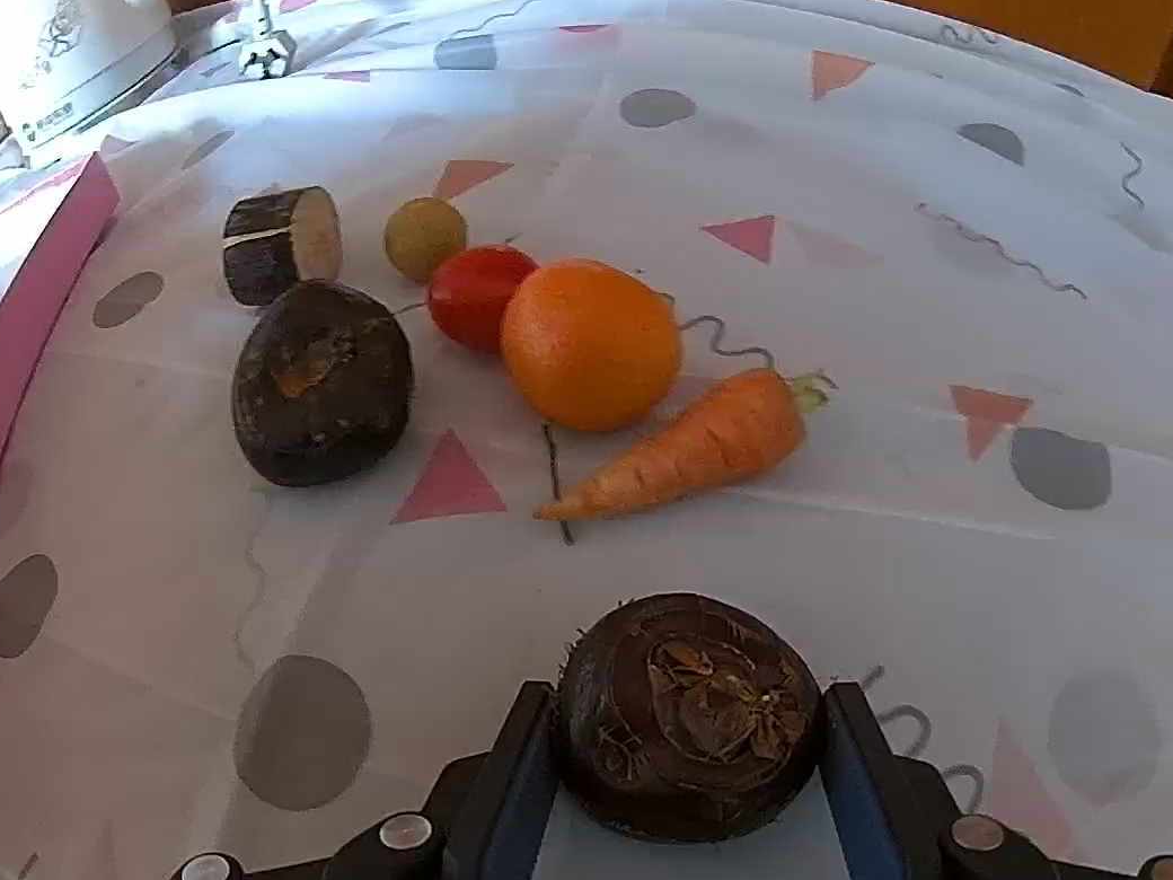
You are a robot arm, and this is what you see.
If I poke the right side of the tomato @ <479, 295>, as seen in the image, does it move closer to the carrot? no
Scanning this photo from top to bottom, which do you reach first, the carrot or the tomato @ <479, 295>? the tomato
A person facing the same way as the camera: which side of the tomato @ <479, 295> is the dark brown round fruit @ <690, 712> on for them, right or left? right
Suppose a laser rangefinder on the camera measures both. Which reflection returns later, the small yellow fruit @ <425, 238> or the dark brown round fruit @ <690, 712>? the small yellow fruit
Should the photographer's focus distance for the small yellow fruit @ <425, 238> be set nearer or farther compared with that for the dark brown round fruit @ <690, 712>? farther
